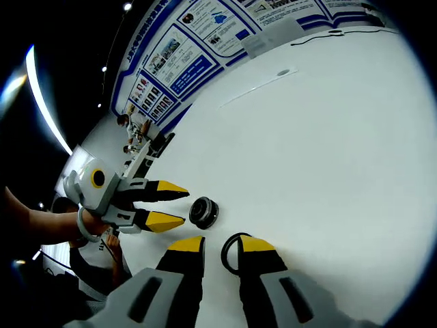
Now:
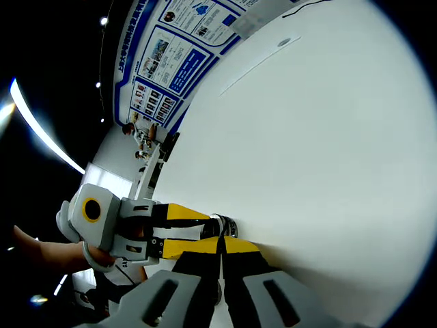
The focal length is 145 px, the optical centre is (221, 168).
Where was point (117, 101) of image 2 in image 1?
[117, 89]
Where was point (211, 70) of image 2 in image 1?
[214, 79]
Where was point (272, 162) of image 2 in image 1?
[250, 164]
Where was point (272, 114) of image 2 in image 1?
[257, 131]
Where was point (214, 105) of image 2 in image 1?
[212, 115]
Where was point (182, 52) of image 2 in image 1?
[191, 56]
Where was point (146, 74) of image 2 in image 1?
[152, 69]
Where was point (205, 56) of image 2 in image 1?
[211, 64]
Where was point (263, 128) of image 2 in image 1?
[248, 140]
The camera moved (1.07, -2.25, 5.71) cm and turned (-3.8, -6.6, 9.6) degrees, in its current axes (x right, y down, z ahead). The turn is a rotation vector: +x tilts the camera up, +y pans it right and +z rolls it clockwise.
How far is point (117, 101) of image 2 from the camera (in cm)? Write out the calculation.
Match in image 1: (117, 89)
Lens distortion: too large to triangulate
Depth ≈ 275.4 cm
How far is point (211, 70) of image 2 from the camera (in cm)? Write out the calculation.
Match in image 1: (214, 79)
Lens distortion: too large to triangulate
Depth ≈ 192.8 cm
